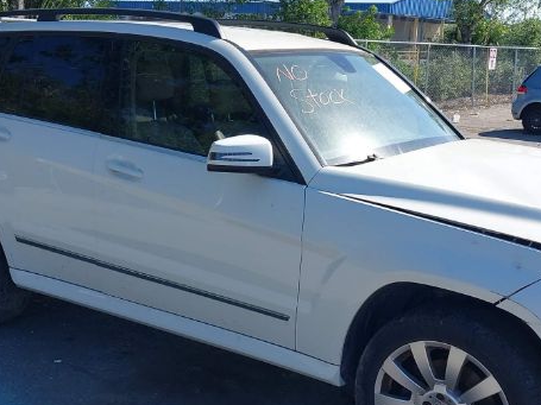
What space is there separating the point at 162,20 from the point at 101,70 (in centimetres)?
44

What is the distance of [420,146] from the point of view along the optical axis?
442cm

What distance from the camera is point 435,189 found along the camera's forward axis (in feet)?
11.7

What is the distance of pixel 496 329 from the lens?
3.23 m

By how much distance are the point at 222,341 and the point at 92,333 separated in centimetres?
156

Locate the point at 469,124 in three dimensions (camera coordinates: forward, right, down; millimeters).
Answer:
(20046, 4761, -1877)

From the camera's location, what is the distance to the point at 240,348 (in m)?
3.98

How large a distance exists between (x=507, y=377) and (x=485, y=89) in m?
22.3

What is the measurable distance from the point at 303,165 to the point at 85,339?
2.18 meters

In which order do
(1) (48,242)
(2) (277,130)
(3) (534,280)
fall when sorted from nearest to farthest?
(3) (534,280) < (2) (277,130) < (1) (48,242)

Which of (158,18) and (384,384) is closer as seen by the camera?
(384,384)

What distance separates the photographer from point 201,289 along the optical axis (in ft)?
13.4

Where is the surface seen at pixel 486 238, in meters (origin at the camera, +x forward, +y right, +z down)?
(3.24, 0.84, 0.14)

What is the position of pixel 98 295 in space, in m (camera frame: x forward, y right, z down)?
(4.59, -0.94, 0.51)

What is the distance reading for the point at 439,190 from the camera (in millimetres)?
3547

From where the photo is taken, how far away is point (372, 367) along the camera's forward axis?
3.53 m

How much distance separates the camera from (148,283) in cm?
430

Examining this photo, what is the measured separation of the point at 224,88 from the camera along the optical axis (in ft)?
13.5

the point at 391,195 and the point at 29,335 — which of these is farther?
the point at 29,335

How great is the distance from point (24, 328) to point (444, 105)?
739 inches

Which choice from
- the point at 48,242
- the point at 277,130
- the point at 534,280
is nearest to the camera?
the point at 534,280

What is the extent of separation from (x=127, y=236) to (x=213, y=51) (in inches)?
41.0
